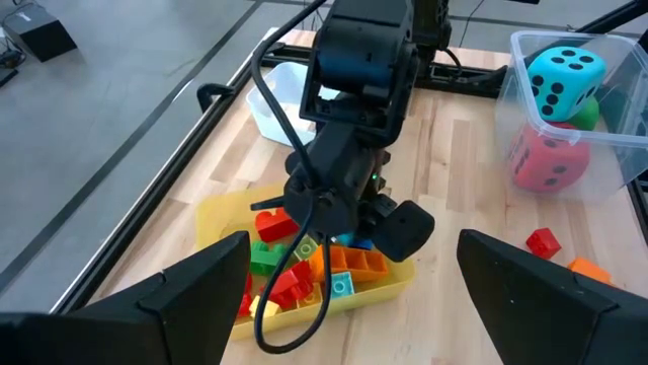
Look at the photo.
[request] Depth estimate for the point at (x=444, y=294), please. Answer in metres.
[reply] 0.429 m
[request] Along the viewing direction, how far away is the point at (x=623, y=260)? Answer in metres.
[reply] 0.446 m
[request] How far is the point at (x=345, y=344) from where the picture was taken? Answer in metres.
[reply] 0.396 m
[request] Work out how far the point at (x=553, y=101) is from the camera's viewpoint. Answer in metres.
[reply] 0.476 m
[request] What is the Euclidean distance between the point at (x=173, y=32) and the point at (x=231, y=138)? Answer in metres.
[reply] 2.686 m
[request] Find the real distance, not the image one, between the point at (x=623, y=260) and the point at (x=530, y=105). Answer in metres.
[reply] 0.252 m
[request] is the camera less than 2 m away from the point at (x=173, y=32)
[reply] no
